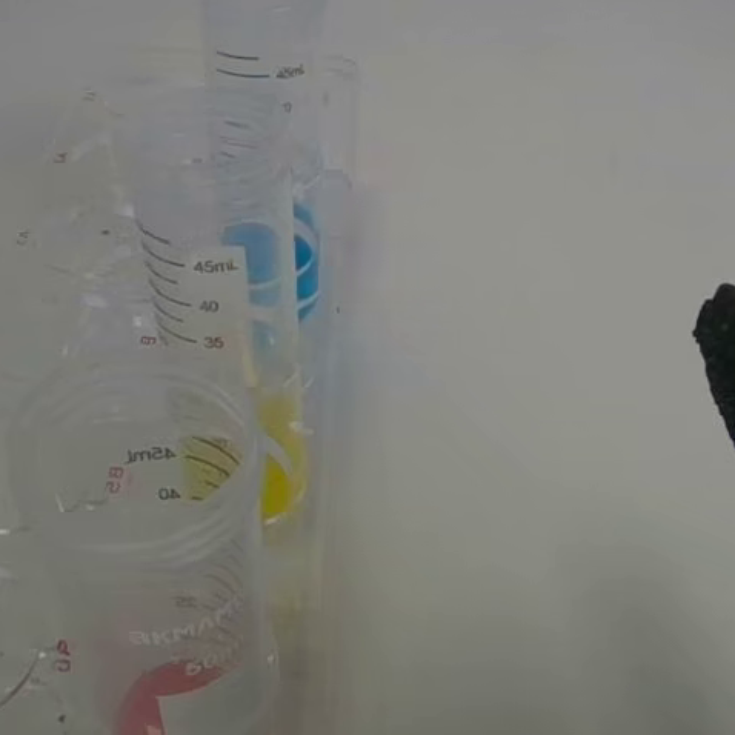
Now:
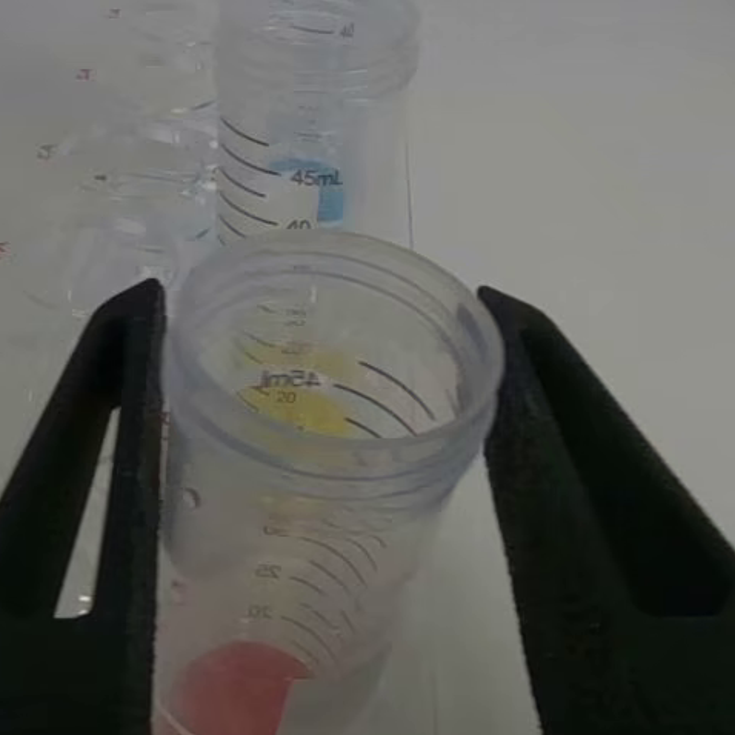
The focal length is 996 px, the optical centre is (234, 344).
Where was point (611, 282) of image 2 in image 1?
[586, 293]
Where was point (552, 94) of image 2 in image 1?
[539, 108]
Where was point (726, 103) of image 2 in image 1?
[714, 101]
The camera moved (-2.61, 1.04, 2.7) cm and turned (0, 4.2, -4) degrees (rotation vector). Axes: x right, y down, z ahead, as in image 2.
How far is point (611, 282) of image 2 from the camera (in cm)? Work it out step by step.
Same point in image 1: (586, 293)
Lens distortion: small
With the camera's turn undone = (586, 293) rotated by (0, -4.2, 4) degrees = (508, 316)
Shift in x = 508 - 611 = -103 px
Pixels from centre = 508 - 234 = 274 px
Depth = (focal length × move right - pixels from centre × move ahead) / shift = (996 × (-2.61) - 274 × 2.7) / (-103) = (-2599.56 - 739.8) / (-103) = -3339.36 / (-103) = 32.4 cm
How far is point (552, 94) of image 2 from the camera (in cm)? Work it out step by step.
Same point in image 1: (539, 108)
Lens distortion: small
With the camera's turn undone = (539, 108) rotated by (0, -4.2, 4) degrees = (476, 132)
Shift in x = 476 - 552 = -76 px
Pixels from centre = 476 - 234 = 242 px
Depth = (focal length × move right - pixels from centre × move ahead) / shift = (996 × (-2.61) - 242 × 2.7) / (-76) = (-2599.56 - 653.4) / (-76) = -3252.96 / (-76) = 42.8 cm
